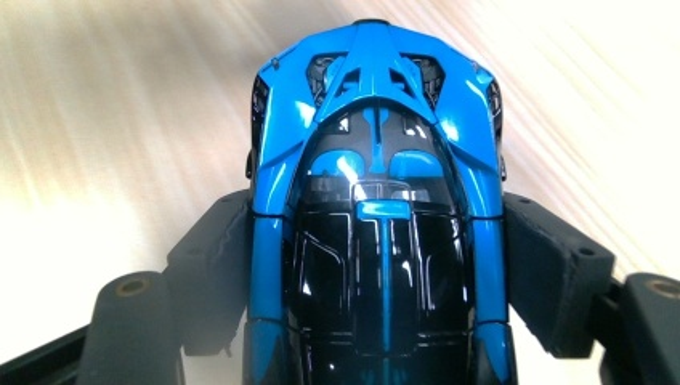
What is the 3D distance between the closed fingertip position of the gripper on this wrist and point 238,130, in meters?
0.10

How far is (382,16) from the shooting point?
20.0cm

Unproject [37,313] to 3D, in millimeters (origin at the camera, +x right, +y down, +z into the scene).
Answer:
(-132, 53, 152)

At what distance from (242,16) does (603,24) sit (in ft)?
0.67

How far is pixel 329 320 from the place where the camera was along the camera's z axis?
0.07m

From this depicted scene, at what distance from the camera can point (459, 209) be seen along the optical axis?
77 mm

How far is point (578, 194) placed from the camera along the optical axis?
0.520ft

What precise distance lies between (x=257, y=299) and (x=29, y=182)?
17.2cm

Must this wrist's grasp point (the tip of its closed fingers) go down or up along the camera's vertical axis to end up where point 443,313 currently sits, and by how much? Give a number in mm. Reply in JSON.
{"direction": "down", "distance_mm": 19}

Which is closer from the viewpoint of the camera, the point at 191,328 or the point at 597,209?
the point at 191,328

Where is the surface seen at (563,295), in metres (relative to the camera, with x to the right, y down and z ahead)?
(0.042, 0.019, 0.064)

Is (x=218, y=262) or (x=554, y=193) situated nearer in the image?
(x=218, y=262)

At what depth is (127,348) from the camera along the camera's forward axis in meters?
0.05

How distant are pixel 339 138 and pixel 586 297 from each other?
2.27 inches

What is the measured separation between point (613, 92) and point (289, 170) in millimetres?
185

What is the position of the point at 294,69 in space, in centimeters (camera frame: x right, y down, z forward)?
(-1.1, -3.0, 8.4)

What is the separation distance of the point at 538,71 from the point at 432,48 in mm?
129

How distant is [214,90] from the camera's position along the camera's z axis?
7.38 inches

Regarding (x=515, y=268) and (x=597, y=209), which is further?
(x=597, y=209)

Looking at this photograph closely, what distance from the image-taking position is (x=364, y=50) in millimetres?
84

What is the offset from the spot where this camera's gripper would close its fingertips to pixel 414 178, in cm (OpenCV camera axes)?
(0.8, -0.9, -3.5)

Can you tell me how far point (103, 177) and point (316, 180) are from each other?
14.8 centimetres

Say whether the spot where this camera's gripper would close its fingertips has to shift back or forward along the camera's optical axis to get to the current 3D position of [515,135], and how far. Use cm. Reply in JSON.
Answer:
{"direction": "forward", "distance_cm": 5.8}

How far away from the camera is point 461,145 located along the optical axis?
7.9 centimetres

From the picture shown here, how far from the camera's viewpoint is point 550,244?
67 mm
